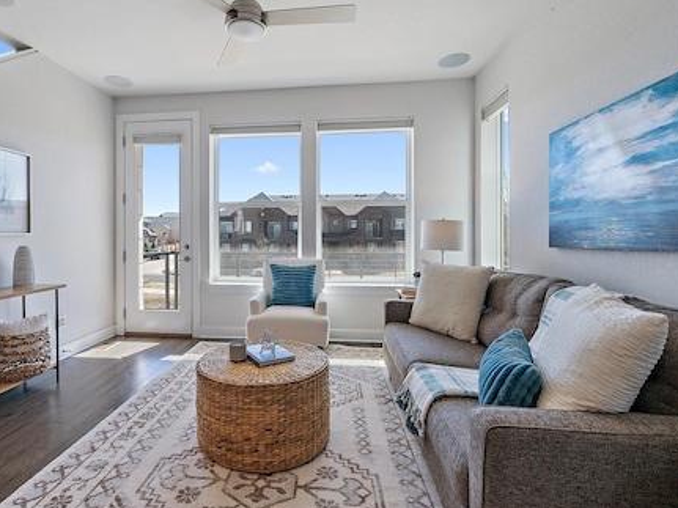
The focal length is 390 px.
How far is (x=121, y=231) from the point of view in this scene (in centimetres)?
419

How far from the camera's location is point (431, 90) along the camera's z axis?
4083 mm

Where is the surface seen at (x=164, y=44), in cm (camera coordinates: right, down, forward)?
(-144, -171, 296)

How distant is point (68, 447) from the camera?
6.68 ft

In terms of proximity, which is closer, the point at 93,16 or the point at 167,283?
the point at 93,16

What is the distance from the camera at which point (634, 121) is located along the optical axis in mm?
1887

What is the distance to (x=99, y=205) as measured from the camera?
3.93 meters

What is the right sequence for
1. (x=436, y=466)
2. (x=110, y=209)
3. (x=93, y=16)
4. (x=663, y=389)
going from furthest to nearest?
(x=110, y=209)
(x=93, y=16)
(x=436, y=466)
(x=663, y=389)

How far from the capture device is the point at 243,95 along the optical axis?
13.4ft

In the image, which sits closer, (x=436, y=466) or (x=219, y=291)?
(x=436, y=466)

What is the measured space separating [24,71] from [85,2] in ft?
3.53

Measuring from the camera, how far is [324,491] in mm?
1793

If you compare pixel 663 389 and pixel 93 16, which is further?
pixel 93 16

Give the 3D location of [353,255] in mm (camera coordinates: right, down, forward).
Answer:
(118, 5, 4329)

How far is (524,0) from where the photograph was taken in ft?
8.69

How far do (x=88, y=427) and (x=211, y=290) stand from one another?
205cm

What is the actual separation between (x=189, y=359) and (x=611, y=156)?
3.37 m

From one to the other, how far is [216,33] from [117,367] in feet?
9.47

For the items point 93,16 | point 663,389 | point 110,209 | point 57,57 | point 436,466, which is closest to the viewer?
point 663,389

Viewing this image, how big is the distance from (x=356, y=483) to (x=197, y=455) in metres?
0.82

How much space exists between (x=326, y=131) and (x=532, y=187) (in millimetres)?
2114

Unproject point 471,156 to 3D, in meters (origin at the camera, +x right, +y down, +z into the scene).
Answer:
(1.32, -1.02, 4.15)

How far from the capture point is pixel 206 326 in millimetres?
4233
